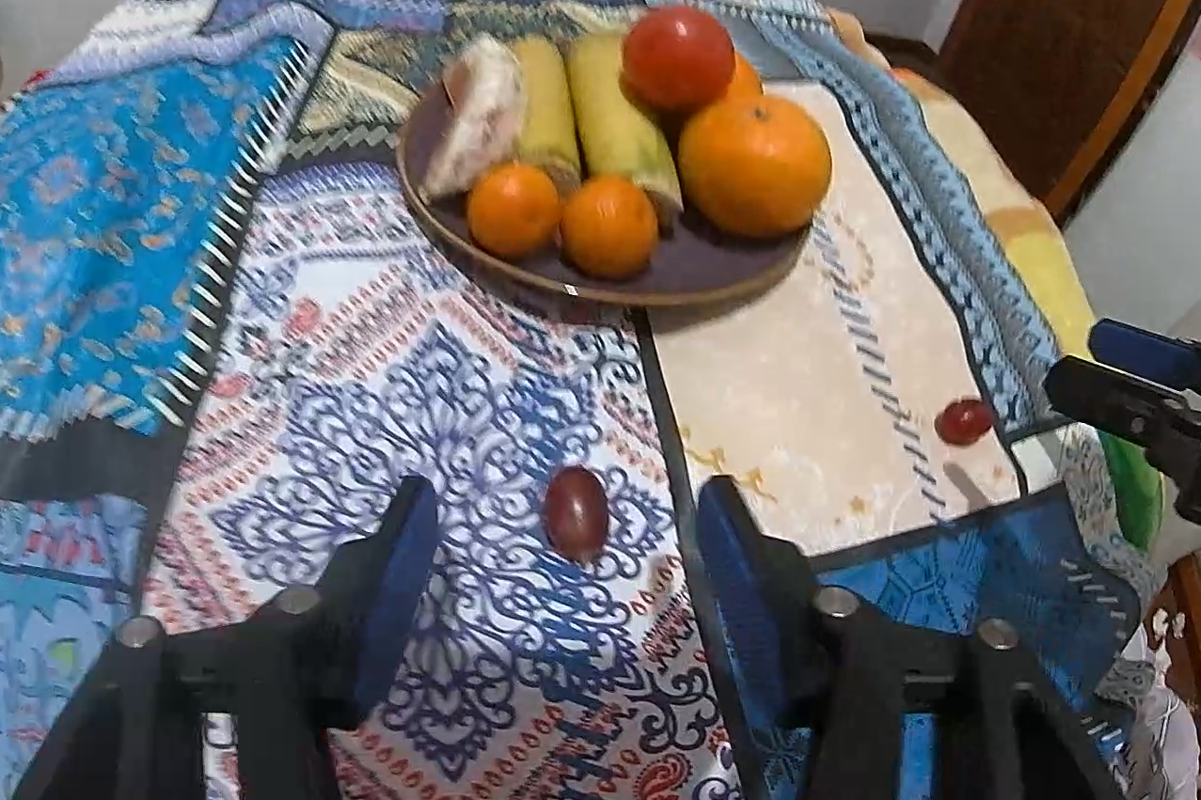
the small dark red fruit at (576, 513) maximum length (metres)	0.03
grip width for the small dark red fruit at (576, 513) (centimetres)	2
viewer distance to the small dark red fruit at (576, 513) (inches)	6
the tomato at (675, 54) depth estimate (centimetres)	21
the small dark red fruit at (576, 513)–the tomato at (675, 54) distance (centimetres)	18
